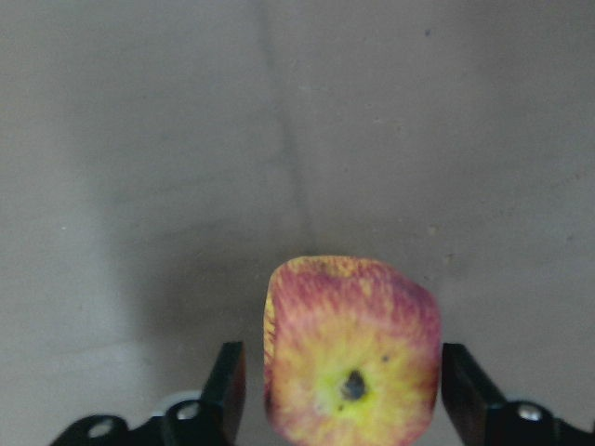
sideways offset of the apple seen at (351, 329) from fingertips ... right 0.3 cm
